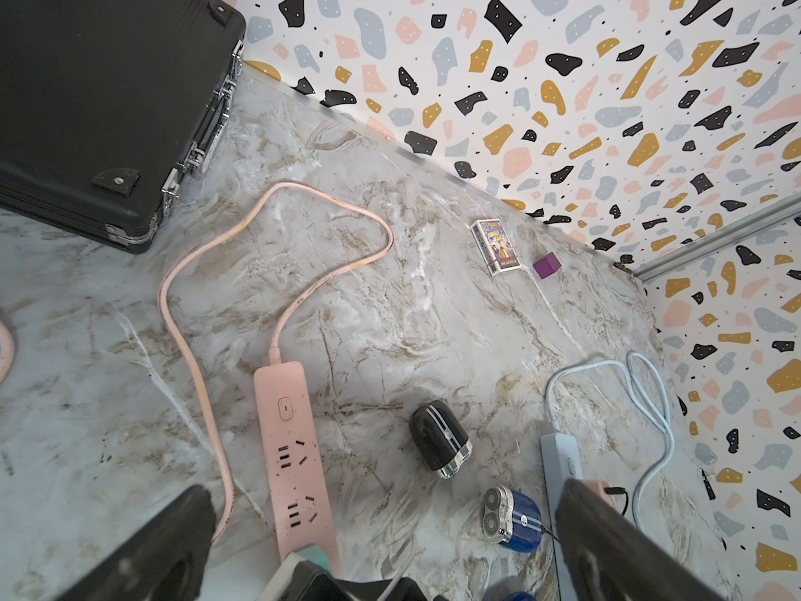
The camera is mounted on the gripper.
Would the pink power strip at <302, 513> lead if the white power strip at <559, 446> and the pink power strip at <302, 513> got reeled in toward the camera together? yes
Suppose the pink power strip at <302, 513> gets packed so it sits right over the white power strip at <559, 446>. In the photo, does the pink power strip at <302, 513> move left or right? right
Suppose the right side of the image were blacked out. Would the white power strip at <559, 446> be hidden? yes
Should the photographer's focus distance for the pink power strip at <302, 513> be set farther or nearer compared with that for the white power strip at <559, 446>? nearer
